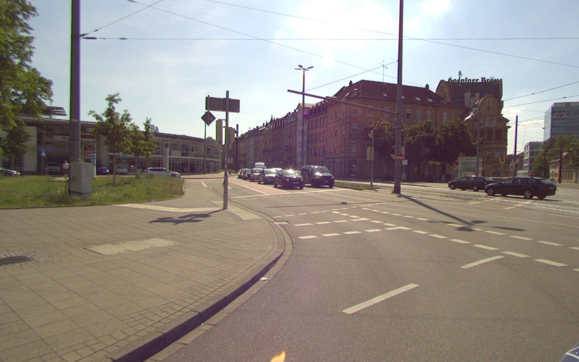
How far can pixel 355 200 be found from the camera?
61.0 feet

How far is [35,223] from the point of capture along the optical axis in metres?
8.58

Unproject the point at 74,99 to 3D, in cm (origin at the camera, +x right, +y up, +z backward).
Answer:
(-864, 315, -1430)

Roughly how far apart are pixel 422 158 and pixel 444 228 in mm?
57852

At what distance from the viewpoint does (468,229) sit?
9532 mm

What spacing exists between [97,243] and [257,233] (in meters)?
3.40

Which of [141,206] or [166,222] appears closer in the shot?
[166,222]

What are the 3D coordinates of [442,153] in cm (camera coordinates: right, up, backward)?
(2827, 492, -6489)

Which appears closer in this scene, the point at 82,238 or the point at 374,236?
the point at 82,238

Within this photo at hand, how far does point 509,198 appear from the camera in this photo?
22.1 m

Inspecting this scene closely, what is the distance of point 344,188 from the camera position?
27746mm

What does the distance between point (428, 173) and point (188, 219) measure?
71382mm

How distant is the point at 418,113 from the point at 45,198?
70915mm

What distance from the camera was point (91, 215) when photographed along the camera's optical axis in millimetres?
10422

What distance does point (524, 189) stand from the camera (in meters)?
24.4

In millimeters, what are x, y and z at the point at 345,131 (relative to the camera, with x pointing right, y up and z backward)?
(11223, 9589, -70855)

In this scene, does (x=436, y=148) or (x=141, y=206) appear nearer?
(x=141, y=206)

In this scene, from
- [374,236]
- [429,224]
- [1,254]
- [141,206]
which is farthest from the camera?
[141,206]

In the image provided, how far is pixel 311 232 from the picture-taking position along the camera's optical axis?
8.88 meters

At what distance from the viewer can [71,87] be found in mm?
14257

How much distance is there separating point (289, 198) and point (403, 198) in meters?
6.30

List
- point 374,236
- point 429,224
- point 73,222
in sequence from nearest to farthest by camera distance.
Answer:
point 374,236
point 73,222
point 429,224

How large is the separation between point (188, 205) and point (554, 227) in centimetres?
1222
